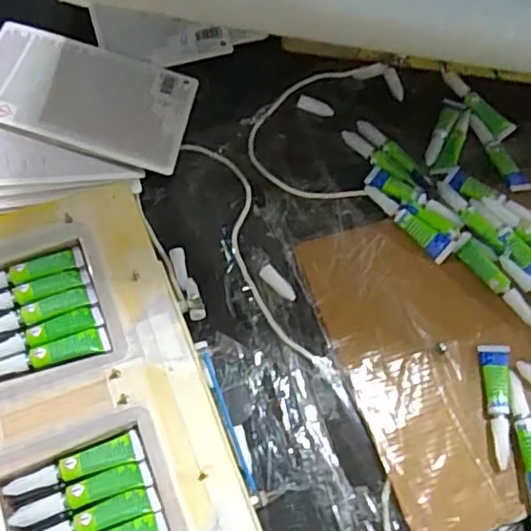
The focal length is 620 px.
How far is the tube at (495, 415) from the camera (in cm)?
42.0
